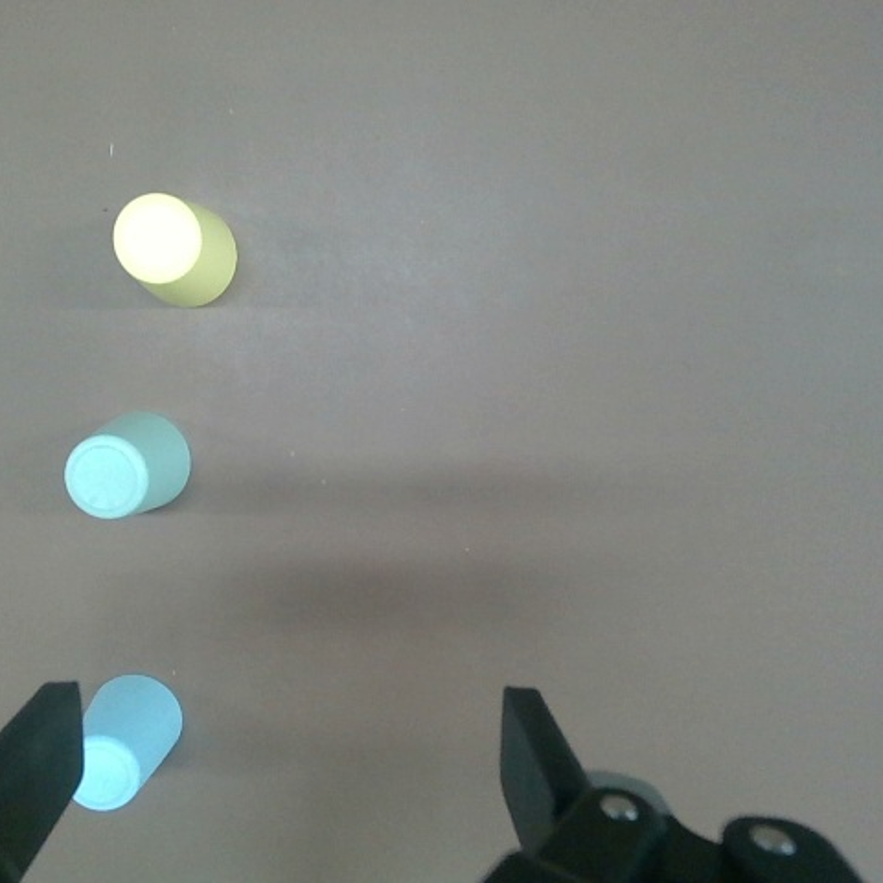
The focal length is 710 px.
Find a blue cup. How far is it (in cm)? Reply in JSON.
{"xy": [124, 740], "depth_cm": 50.2}
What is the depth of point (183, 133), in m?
0.522
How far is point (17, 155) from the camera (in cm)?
52.6
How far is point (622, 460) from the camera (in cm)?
54.6
